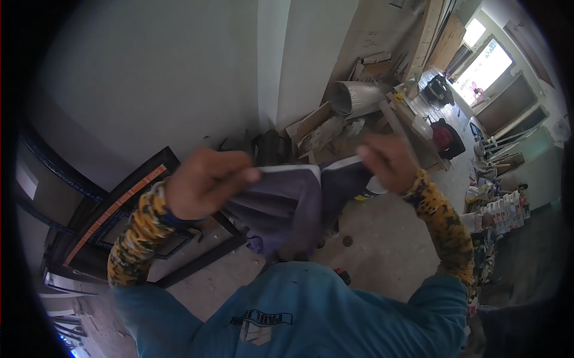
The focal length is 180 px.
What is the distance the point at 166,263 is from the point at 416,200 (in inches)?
71.56

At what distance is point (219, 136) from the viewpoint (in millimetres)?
1150

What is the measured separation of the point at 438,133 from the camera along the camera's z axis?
1.248 metres

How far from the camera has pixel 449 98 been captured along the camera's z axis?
6.007 feet

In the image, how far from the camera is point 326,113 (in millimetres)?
1480

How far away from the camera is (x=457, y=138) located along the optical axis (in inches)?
46.00

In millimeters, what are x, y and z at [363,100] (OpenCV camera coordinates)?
(596, -734, 1426)

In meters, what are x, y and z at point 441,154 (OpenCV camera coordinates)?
(1.378, -0.267, 1.319)

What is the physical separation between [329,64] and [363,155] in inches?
34.35

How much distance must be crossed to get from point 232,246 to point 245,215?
46.85 inches

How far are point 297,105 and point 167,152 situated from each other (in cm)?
73.7

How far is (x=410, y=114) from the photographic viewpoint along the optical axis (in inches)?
54.03

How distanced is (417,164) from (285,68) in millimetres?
703

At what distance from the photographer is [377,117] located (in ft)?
6.146

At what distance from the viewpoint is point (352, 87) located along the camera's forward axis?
1.274 meters

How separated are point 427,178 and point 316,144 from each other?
1.360 metres

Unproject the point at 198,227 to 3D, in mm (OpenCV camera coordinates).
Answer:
(-735, 334, 1208)

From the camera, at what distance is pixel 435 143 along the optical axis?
1310 millimetres
